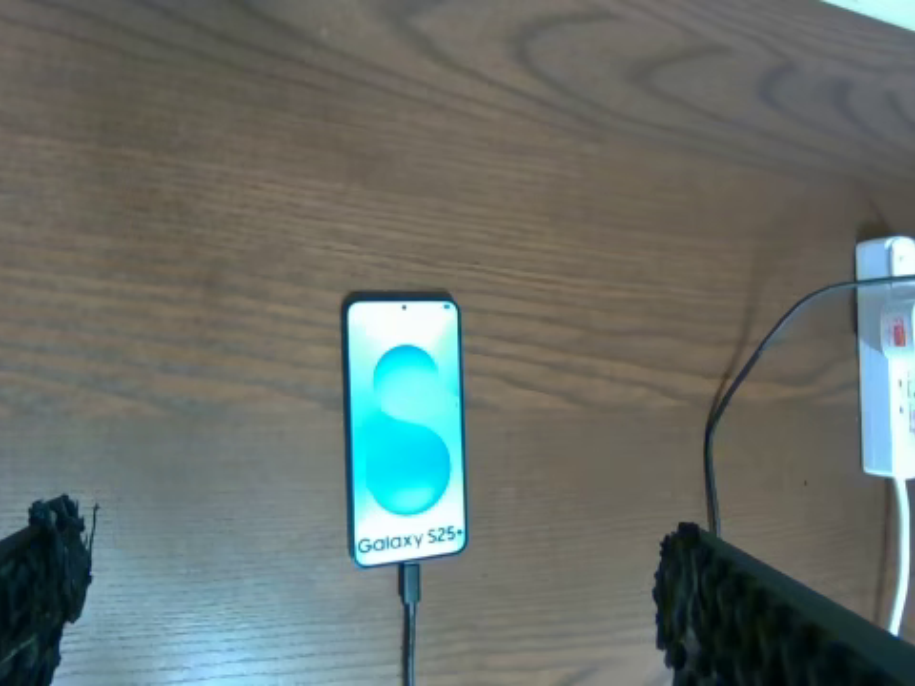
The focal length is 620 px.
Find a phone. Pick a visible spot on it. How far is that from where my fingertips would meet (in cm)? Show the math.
Where the fingertips would meet: at (364, 562), depth: about 9.5 cm
Phone: at (401, 351), depth: about 37.2 cm
Forward = object depth - fingertip depth = 37.2 - 9.5 = 27.7 cm
Right of the fingertips: about 1.9 cm
Down from the fingertips: about -2.9 cm
Distance = sqrt(forward^2 + right^2 + down^2) = sqrt(27.7^2 + 1.9^2 + (-2.9)^2) = 27.9 cm
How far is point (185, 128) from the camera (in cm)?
34.0
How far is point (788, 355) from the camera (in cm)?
50.6
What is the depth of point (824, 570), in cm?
51.2
